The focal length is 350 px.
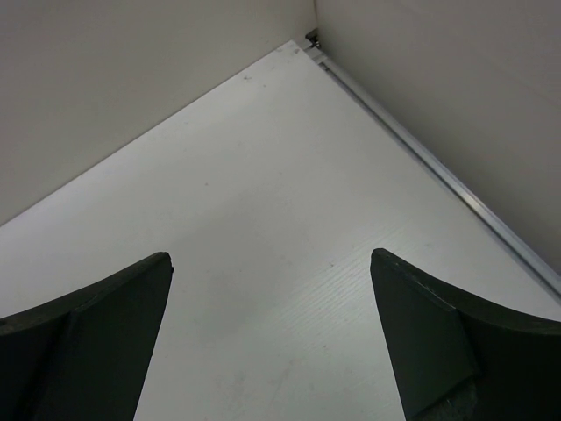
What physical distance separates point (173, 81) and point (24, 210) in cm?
35.5

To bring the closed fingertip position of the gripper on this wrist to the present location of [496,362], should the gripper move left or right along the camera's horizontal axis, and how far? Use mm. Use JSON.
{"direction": "right", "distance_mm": 44}

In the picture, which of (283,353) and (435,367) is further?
(283,353)

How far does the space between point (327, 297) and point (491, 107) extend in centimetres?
29.1

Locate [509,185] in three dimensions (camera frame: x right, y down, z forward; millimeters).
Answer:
(283, -34, 427)

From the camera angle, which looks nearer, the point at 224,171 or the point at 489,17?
the point at 489,17

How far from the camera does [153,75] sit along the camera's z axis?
1.790 feet

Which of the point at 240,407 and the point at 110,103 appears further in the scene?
the point at 110,103

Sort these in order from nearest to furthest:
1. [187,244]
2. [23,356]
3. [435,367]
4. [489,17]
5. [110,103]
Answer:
[23,356] → [435,367] → [489,17] → [187,244] → [110,103]

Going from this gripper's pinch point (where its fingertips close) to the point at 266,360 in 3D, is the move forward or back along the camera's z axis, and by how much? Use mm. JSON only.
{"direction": "forward", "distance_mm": 271}

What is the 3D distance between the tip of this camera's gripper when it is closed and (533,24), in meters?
0.315

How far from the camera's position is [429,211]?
0.449 m

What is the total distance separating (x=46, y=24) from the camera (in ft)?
1.393

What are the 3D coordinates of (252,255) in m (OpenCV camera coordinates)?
(-0.040, 0.059, 0.478)

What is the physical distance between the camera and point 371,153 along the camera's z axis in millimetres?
501

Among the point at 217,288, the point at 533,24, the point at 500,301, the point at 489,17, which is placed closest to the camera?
the point at 533,24

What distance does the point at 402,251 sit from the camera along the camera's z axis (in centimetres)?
43.7

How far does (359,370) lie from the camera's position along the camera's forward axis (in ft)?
1.294

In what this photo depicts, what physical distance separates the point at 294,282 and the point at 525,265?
0.915 feet

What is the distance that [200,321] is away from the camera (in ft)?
1.499

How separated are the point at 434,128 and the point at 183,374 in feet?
1.569

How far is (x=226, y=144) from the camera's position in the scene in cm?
56.6

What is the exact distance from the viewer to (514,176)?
0.411 m

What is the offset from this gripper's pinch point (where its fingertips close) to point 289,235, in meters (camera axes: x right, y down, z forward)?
(0.015, 0.012, 0.329)

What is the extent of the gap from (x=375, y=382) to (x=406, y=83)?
0.403m

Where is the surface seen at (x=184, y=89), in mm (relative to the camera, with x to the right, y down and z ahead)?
(-168, -212, 594)

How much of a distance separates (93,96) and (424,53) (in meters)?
0.474
